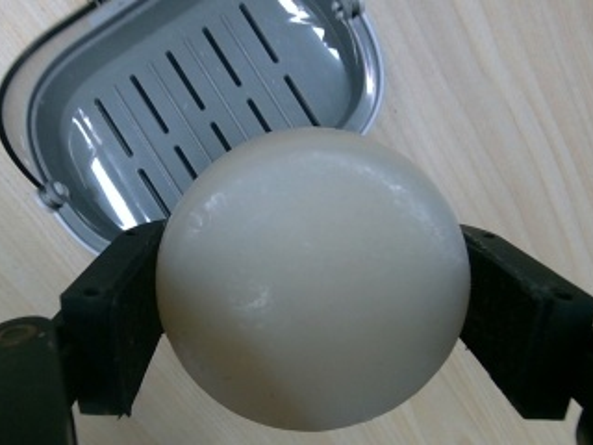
line length the spot at <380, 134> to the spot at <241, 130> (mm):
70
the spot at <540, 127> depth value (mm):
213
can see the slotted soap dish:
Y.
